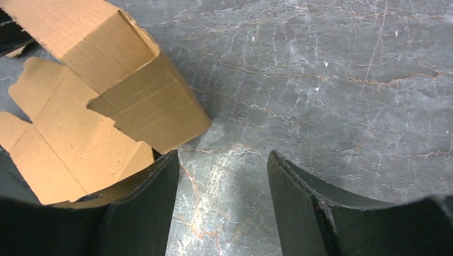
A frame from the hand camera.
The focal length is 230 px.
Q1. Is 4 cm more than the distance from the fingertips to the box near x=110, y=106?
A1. No.

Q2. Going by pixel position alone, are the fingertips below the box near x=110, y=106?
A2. Yes.

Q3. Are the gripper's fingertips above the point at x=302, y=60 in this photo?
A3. No.

